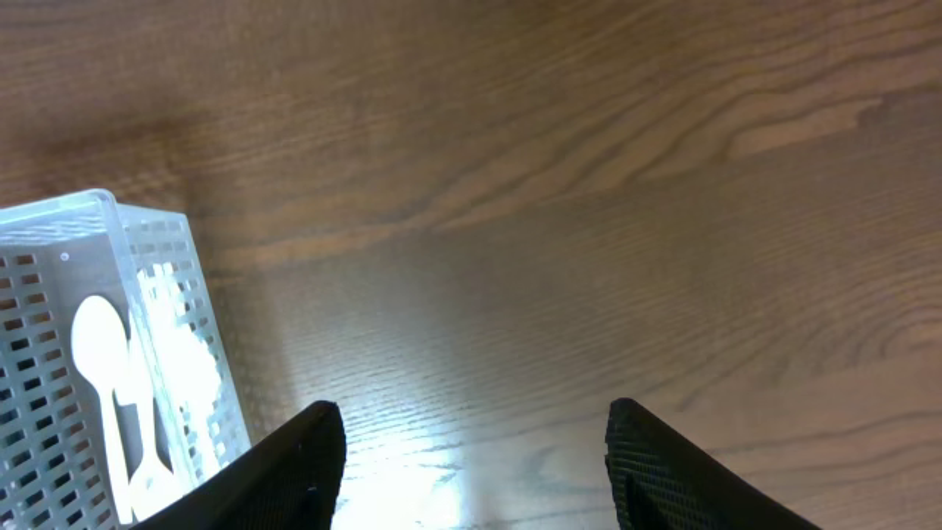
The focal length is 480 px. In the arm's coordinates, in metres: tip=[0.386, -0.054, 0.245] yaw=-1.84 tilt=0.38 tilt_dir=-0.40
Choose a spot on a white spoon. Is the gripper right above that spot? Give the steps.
White spoon: pixel (99, 345)
Going straight down, the gripper lands at: (450, 292)
Offset right in the image: about -0.251 m
Offset up in the image: about -0.037 m
Image right, in the arm's axes = (cos(yaw), sin(yaw)) = (cos(-1.84), sin(-1.84)) = (-0.266, -0.964)
Image up, in the arm's axes = (-sin(yaw), cos(yaw)) = (0.964, -0.266)
Move = offset right * image right + offset up * image up = -0.251 * (-0.266, -0.964) + (-0.037) * (0.964, -0.266) = (0.031, 0.252) m
New position = tip + move = (0.386, -0.054) + (0.031, 0.252) = (0.417, 0.198) m
Length of the move = sqrt(0.031^2 + 0.252^2) = 0.254 m
Lined up (within 0.02 m)? 0.254 >= 0.02, so no
